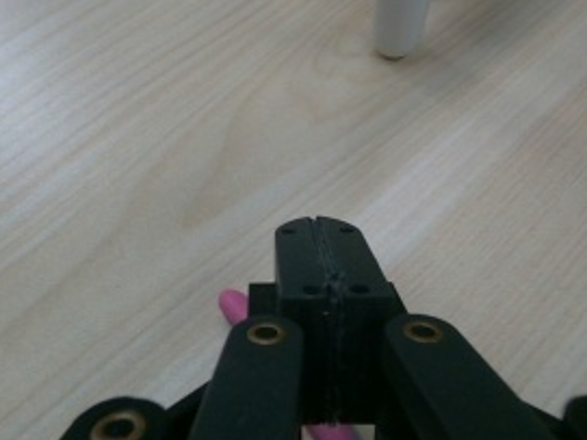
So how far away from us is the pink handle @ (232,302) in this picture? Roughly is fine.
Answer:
around 13 centimeters
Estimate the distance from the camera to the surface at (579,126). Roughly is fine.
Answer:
around 15 centimeters
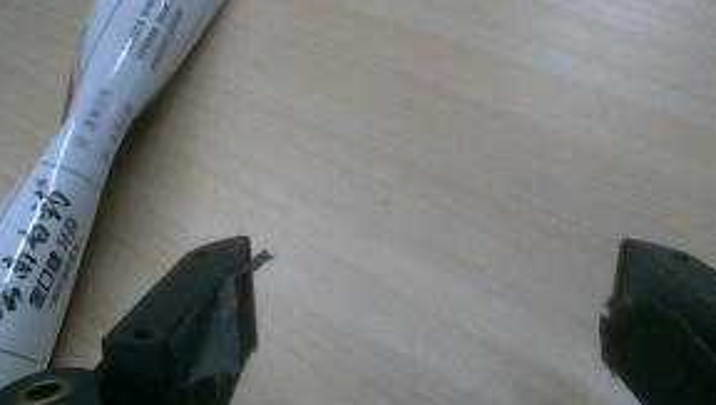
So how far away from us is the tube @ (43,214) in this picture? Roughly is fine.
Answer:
around 13 centimeters
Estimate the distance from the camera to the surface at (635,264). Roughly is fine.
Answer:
around 8 centimeters
